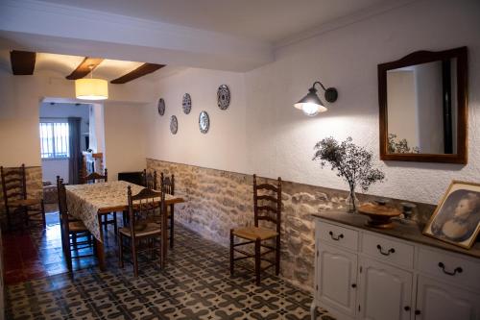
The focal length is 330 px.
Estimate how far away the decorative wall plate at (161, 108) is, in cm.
593.6
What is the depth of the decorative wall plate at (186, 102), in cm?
505.5
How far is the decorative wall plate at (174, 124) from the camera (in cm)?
551.6
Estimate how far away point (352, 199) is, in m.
2.47
